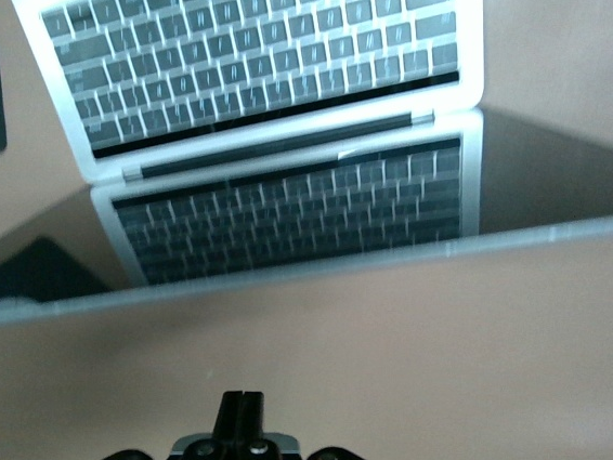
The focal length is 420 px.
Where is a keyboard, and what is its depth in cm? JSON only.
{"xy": [159, 66], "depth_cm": 29.2}
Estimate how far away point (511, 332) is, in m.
0.360
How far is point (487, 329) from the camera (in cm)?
36.1
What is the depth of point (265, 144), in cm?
31.0
